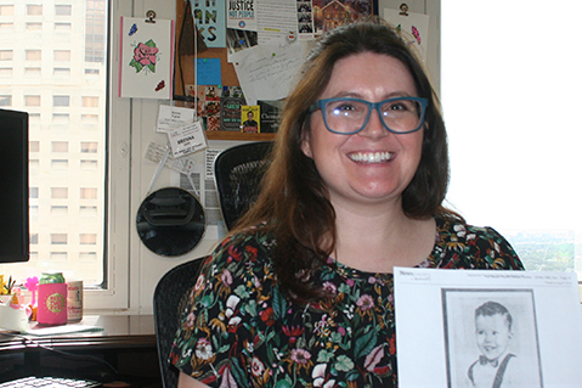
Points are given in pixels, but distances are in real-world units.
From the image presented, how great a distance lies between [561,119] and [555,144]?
0.31ft

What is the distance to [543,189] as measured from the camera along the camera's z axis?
2.45m

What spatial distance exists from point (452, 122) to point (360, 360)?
155 centimetres

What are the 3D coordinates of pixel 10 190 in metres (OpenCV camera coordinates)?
(-0.75, -0.01, 1.74)

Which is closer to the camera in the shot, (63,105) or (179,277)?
(179,277)

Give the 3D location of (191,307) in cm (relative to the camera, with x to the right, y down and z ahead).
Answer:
(-16, 18, 104)

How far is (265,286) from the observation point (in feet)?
3.41

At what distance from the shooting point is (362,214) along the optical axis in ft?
3.77

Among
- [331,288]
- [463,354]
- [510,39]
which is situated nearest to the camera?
[463,354]

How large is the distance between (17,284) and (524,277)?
1659 mm

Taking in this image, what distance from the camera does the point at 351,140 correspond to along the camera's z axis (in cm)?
110

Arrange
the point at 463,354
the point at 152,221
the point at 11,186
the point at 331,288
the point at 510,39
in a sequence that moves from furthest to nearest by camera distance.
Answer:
the point at 510,39
the point at 152,221
the point at 11,186
the point at 331,288
the point at 463,354

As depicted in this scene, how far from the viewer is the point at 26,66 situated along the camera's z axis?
6.78 ft

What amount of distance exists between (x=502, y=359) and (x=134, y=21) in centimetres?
170

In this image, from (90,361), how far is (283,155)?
0.87 meters

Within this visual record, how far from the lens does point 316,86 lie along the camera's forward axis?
3.76 ft

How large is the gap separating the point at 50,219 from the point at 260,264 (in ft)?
4.05

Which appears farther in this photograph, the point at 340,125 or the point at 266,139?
the point at 266,139

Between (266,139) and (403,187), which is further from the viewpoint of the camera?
(266,139)

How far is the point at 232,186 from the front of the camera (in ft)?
4.39

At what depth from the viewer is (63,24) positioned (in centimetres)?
210

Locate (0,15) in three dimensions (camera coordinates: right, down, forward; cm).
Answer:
(-91, -56, 206)

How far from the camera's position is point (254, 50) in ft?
7.09
